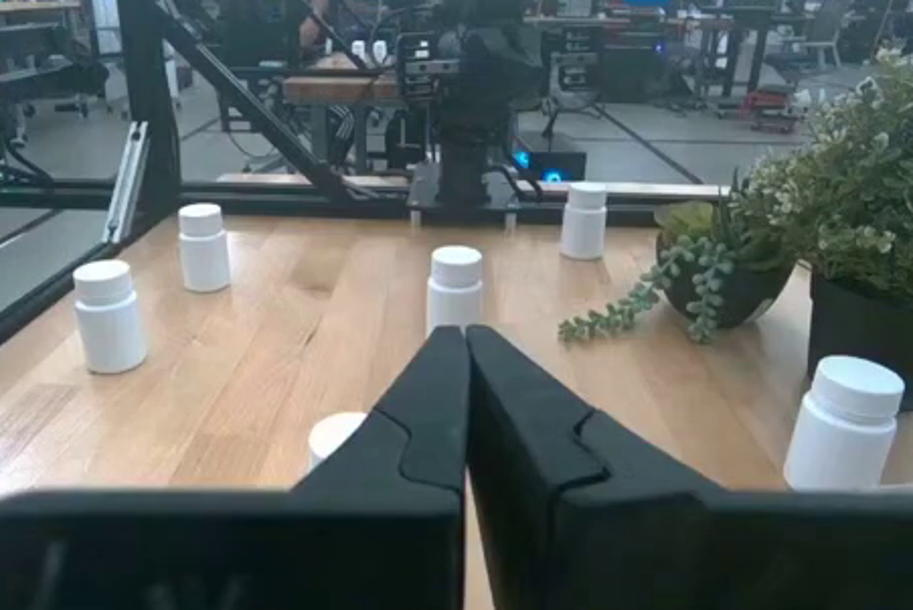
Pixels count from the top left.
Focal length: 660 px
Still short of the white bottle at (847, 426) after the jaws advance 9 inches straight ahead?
No

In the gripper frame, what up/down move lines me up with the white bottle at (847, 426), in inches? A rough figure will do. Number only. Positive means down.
+5

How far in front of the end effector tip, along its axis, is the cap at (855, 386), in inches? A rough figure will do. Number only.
7

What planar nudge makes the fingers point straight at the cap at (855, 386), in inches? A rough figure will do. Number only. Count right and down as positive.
+8, +4

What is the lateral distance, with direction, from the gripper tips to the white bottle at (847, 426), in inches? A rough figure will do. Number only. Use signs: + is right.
+8

